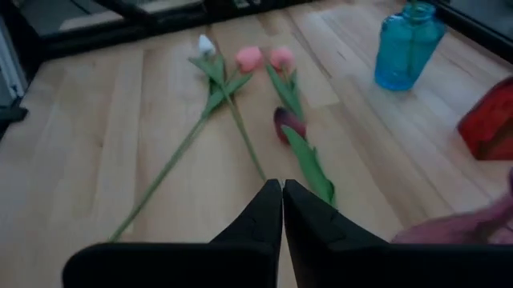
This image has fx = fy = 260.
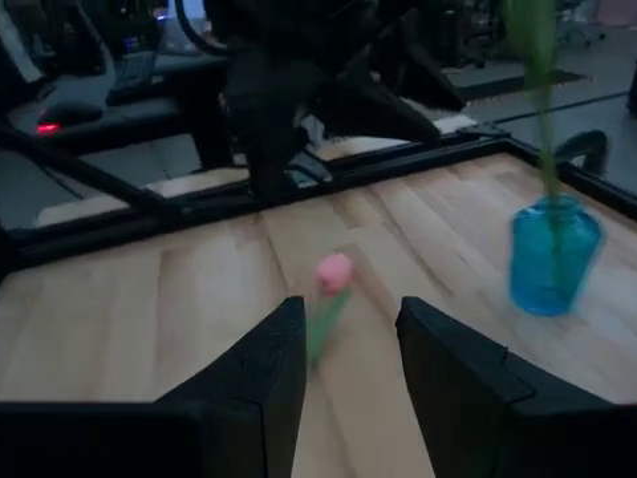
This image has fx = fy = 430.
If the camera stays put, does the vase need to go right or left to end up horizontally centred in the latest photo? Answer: Left
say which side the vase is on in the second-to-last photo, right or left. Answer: Right
